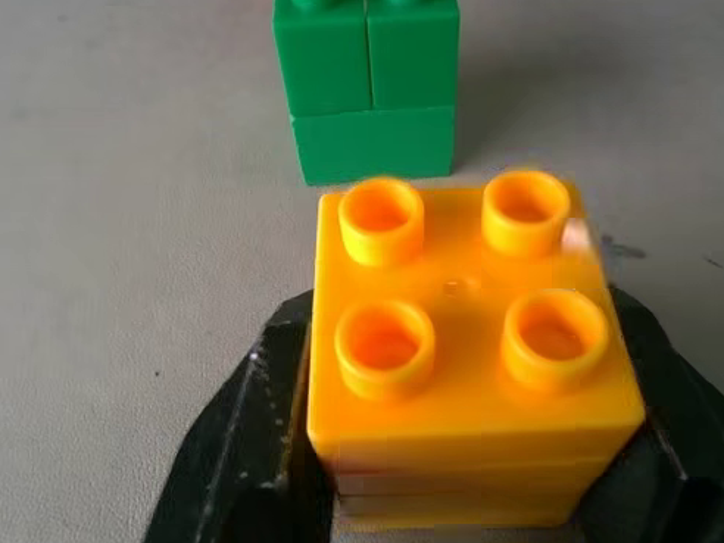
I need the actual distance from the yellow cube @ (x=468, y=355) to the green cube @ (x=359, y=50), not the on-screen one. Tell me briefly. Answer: Somewhere around 6.8 cm.
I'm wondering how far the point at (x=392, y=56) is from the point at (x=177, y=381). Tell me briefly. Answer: Estimated: 7.2 cm.
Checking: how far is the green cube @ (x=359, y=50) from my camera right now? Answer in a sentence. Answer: I'd say 10.8 cm.
